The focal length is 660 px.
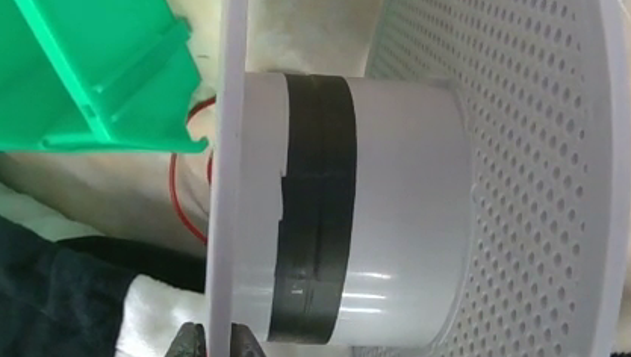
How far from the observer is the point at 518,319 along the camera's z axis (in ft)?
0.460

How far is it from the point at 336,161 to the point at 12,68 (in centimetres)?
26.9

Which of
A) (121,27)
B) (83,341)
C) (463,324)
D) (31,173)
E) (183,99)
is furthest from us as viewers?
(31,173)

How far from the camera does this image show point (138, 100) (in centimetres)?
30.1

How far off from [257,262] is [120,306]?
0.226 m

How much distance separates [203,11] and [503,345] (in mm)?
232

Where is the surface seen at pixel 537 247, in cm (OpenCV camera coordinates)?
(4.3, 1.4, 13.3)

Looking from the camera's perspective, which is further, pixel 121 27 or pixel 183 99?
pixel 183 99

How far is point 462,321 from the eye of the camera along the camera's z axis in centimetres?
16.7

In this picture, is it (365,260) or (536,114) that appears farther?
(365,260)

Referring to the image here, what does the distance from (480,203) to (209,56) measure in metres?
0.212

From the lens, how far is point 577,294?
120 mm

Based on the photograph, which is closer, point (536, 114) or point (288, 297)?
point (536, 114)

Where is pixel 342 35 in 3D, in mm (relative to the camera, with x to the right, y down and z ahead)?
(11, -61, 294)

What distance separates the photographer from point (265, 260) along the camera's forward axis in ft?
0.538

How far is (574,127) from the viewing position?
122 mm

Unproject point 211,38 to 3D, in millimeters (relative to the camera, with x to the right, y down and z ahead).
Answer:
(-53, -69, 331)

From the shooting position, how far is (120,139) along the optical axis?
0.290 metres

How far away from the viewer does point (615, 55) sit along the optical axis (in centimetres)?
11.4

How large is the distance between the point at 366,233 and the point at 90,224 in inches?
15.64

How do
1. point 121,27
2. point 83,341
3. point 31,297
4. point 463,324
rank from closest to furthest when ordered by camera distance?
point 463,324 < point 121,27 < point 83,341 < point 31,297

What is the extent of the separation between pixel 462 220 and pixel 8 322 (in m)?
0.328

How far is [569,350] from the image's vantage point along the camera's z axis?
0.121m
